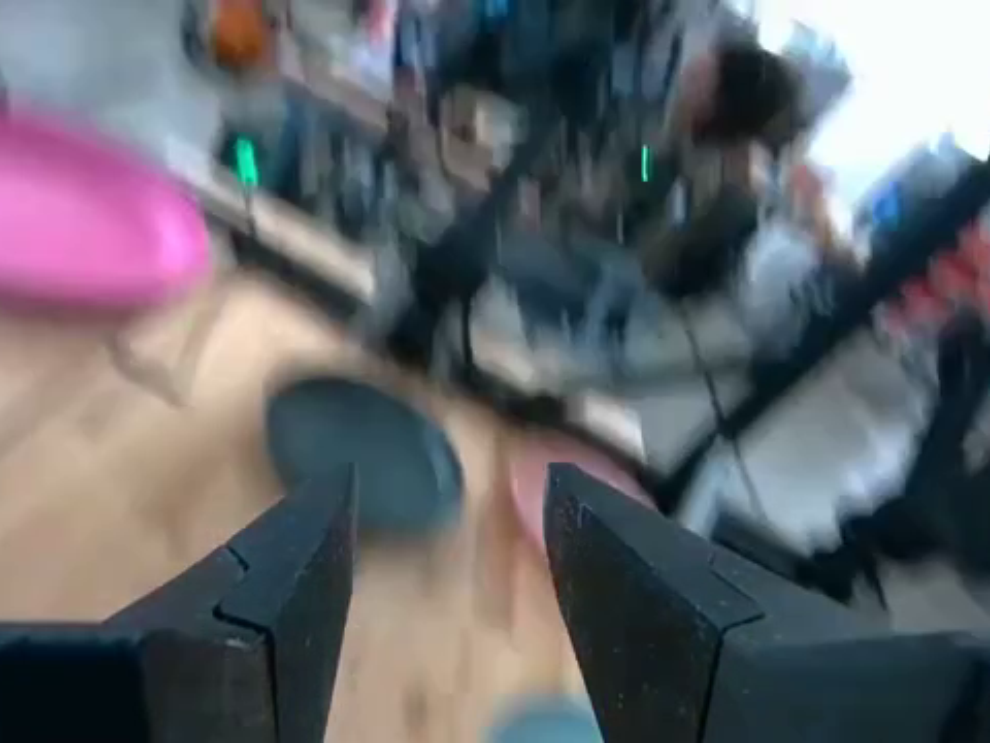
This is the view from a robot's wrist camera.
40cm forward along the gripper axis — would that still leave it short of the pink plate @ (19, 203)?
Nope
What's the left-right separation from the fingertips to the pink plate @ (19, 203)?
Left 0.244m
